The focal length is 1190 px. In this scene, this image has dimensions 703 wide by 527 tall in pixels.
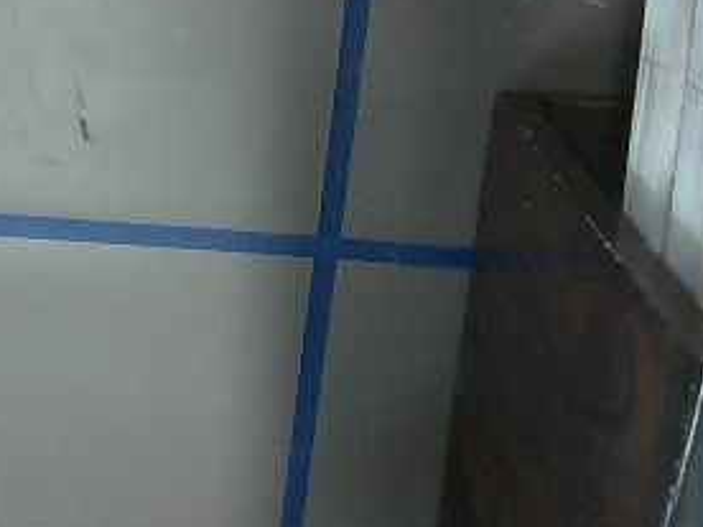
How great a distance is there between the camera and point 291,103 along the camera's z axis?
0.468m

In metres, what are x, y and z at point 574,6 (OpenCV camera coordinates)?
(0.086, -0.100, 0.462)

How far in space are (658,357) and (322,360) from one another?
229mm

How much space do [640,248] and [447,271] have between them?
0.166 meters

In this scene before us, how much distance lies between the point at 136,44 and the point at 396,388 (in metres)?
0.188

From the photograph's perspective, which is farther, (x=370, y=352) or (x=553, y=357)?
(x=370, y=352)

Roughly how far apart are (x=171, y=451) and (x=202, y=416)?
0.89 inches

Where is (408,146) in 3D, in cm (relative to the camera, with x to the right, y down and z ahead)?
(2.3, -4.7, 48.0)

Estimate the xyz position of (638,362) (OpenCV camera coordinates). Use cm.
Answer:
(7.4, 2.5, 32.3)

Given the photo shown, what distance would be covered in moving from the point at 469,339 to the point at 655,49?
19.0 cm

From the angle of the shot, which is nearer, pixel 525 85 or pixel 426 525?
pixel 525 85

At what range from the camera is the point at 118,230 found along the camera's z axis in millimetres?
484

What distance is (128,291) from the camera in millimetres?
496

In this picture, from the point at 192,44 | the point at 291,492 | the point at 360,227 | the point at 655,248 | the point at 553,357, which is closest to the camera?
the point at 655,248

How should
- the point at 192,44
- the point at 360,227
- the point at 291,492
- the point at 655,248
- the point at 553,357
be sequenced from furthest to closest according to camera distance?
the point at 291,492
the point at 360,227
the point at 192,44
the point at 553,357
the point at 655,248

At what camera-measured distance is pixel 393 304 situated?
0.511 meters

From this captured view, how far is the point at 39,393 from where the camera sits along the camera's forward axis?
51.3 centimetres

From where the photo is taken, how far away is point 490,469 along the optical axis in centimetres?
47.0

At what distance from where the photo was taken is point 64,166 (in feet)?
1.541

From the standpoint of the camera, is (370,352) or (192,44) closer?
(192,44)

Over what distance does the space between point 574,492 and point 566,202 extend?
8.8cm

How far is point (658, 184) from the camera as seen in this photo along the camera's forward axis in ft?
1.133

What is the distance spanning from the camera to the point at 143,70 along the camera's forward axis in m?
0.455
